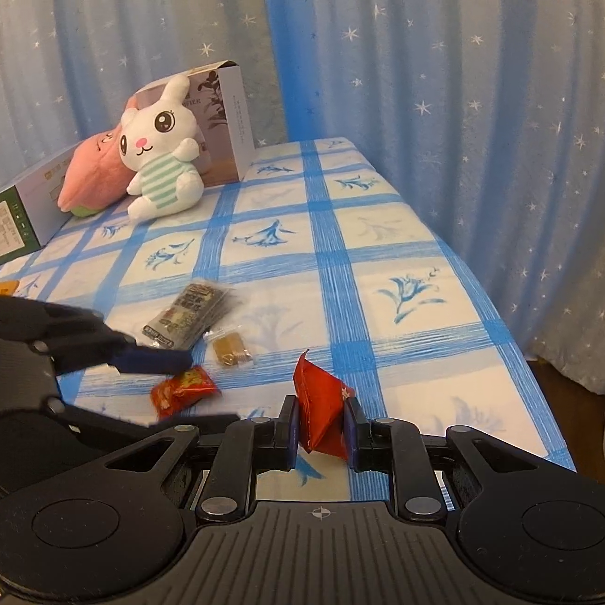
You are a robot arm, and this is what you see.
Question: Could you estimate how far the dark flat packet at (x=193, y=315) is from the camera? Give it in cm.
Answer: The dark flat packet at (x=193, y=315) sits about 25 cm away.

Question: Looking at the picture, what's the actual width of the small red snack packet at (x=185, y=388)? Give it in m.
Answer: I'd put it at 0.02 m.

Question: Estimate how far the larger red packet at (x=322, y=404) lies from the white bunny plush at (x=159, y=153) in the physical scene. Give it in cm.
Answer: Straight line: 40 cm.

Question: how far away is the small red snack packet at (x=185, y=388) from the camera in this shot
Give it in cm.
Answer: It's roughly 21 cm from the lens.

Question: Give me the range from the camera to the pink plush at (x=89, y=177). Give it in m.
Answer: Close to 0.43 m.

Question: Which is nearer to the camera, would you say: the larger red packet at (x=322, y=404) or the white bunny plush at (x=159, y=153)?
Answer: The larger red packet is in front.

